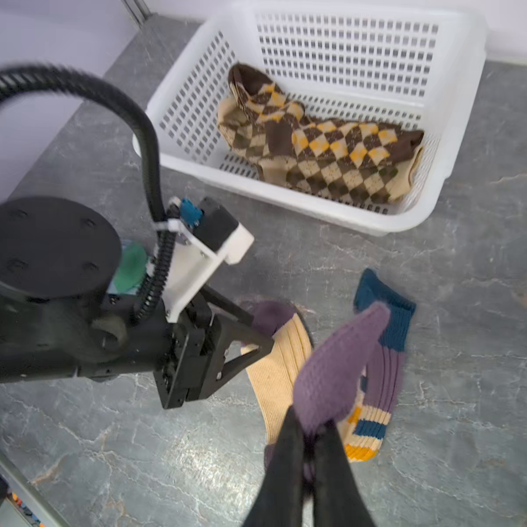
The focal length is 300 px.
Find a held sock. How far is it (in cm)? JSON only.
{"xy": [337, 365], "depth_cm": 8.6}
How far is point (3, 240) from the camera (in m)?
0.132
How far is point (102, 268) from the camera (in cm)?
15.1
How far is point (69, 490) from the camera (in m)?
0.328
